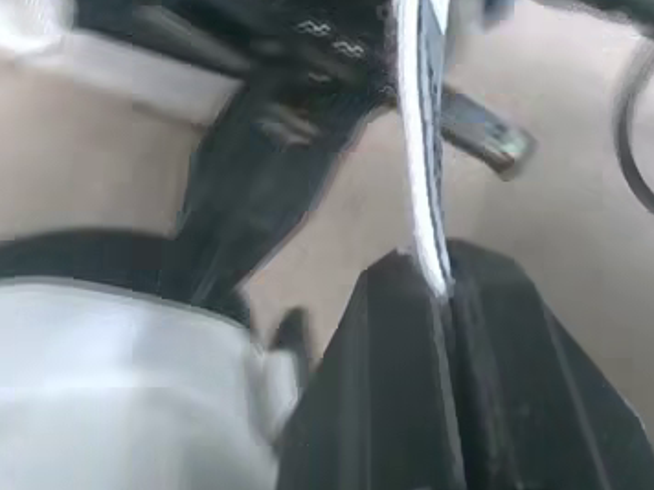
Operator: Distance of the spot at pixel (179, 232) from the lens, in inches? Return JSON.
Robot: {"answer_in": 6.5}
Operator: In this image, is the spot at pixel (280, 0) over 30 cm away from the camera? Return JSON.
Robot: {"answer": false}
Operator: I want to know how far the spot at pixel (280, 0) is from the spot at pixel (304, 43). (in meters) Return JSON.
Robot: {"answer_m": 0.011}
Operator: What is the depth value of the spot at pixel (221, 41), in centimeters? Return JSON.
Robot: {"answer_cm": 19.4}
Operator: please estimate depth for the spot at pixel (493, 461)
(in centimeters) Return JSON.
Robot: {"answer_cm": 6.0}
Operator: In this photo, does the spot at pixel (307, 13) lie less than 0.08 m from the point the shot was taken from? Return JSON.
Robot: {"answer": false}
